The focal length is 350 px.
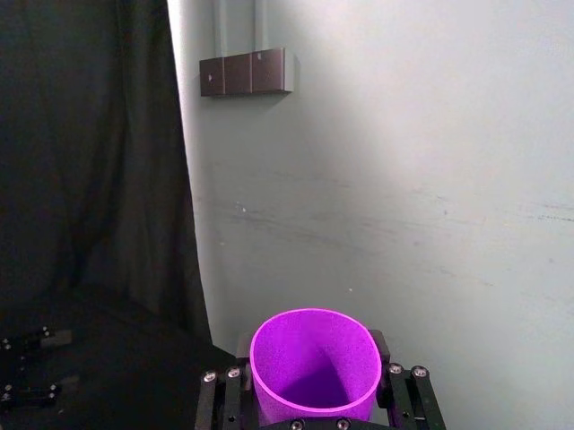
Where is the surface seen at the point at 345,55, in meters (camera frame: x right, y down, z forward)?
(0.118, -0.319, 0.701)

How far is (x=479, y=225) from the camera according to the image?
617mm

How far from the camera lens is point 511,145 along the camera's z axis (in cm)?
56.7

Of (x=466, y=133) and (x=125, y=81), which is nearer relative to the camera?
(x=466, y=133)

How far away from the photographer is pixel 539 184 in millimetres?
555

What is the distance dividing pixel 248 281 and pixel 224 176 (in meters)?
0.297

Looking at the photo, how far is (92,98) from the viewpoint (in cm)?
83.4

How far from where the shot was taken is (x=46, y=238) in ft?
2.691

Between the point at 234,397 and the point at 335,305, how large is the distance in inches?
28.69

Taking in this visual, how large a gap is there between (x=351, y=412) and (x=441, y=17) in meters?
0.667

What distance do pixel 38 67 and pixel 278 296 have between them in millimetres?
759

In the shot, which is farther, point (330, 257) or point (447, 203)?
point (330, 257)

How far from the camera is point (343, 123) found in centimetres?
73.0

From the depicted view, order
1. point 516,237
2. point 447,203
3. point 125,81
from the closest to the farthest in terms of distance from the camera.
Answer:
point 516,237 → point 447,203 → point 125,81

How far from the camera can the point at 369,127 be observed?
0.701 metres

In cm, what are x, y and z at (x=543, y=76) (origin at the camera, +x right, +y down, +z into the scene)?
(38.9, -21.0, 52.8)

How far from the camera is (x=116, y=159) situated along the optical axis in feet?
2.937

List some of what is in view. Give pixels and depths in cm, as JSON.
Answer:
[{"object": "cup", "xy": [314, 371], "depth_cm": 16.4}]
